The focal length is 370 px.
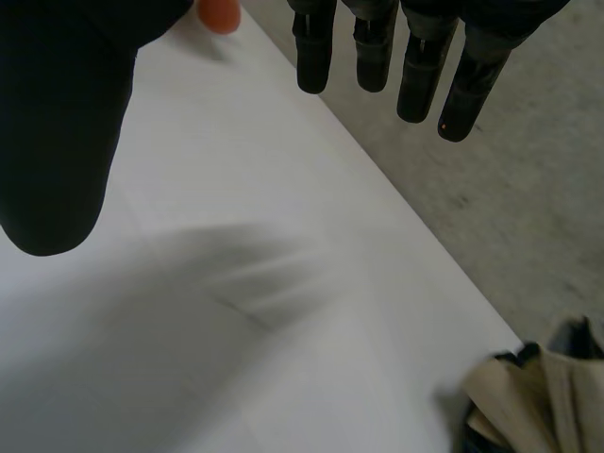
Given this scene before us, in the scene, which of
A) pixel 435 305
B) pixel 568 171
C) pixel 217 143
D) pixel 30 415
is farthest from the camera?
pixel 568 171

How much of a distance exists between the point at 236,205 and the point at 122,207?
0.095m

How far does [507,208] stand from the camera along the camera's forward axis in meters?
0.588

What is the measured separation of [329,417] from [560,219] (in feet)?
1.696

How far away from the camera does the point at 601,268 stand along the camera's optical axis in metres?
0.528

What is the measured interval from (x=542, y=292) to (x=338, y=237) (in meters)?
0.401

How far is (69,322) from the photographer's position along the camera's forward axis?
0.503ft

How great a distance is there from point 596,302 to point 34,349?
0.667 metres

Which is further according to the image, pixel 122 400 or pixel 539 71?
pixel 539 71

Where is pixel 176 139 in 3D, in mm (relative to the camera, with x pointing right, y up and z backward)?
(-97, 67, -295)

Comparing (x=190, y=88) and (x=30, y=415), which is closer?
(x=30, y=415)

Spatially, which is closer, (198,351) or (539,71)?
(198,351)

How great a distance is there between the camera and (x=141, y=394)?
0.153m

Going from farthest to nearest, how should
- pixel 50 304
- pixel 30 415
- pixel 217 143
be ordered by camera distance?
pixel 217 143 > pixel 50 304 > pixel 30 415

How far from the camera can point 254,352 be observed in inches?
8.20

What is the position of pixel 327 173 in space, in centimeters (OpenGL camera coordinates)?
(3.7, 6.4, -47.7)

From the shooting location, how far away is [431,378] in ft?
1.036

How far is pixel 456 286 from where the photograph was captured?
1.765ft

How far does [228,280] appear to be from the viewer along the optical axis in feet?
0.760

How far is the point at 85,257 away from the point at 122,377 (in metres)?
0.061

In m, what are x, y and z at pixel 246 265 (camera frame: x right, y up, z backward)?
(-0.035, -0.029, -0.252)

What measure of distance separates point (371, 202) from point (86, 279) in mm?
407

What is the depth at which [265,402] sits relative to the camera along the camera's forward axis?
0.192 meters
